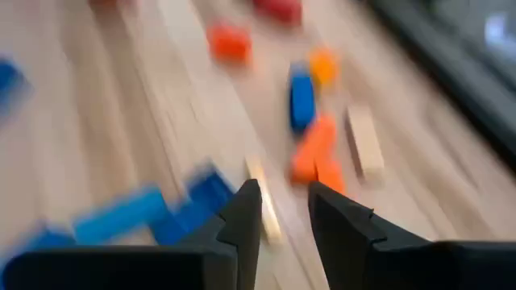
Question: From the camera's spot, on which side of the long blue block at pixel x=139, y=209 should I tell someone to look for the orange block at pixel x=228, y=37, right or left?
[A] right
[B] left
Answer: A

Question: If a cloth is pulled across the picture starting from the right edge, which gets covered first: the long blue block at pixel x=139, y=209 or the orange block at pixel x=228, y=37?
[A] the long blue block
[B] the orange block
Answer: B

